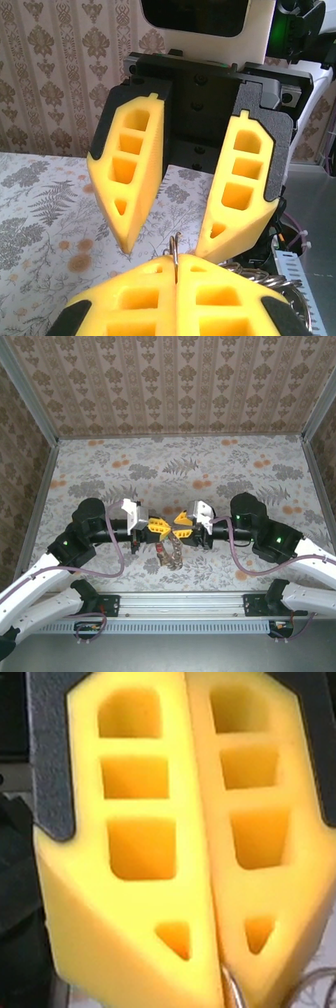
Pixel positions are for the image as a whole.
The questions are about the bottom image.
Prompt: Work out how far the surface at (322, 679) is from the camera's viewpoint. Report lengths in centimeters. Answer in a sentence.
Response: Along the camera's viewing axis, the surface at (322, 679) is 11.5 cm out.

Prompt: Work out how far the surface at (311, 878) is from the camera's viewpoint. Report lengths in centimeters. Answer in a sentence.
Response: Along the camera's viewing axis, the surface at (311, 878) is 9.8 cm out.

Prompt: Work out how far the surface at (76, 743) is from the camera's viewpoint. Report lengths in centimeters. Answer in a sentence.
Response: Along the camera's viewing axis, the surface at (76, 743) is 10.4 cm out.

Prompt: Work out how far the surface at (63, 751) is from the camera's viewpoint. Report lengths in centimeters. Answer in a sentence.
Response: Along the camera's viewing axis, the surface at (63, 751) is 10.4 cm out.

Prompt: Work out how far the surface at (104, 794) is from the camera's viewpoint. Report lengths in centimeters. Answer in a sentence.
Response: Along the camera's viewing axis, the surface at (104, 794) is 10.7 cm out.

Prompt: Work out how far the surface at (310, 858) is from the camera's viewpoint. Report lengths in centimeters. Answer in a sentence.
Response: Along the camera's viewing axis, the surface at (310, 858) is 9.9 cm out.

